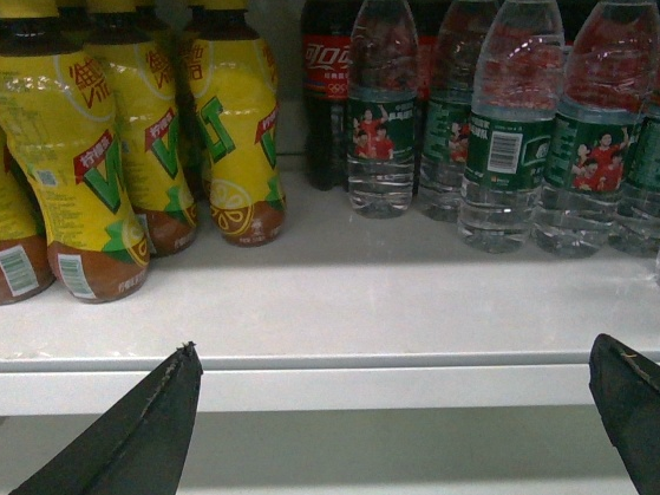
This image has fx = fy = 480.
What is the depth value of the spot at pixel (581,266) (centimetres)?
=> Estimated at 38.7 cm.
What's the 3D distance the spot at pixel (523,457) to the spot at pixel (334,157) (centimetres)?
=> 38.3 cm
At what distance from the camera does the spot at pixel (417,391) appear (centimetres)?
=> Estimated at 30.0 cm.
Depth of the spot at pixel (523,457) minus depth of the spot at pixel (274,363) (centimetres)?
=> By about 20.0 cm.
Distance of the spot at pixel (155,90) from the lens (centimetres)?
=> Somewhere near 34.4 cm.
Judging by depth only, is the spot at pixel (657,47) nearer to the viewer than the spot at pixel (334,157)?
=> Yes
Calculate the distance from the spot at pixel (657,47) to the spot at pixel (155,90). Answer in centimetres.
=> approx 35.1 cm
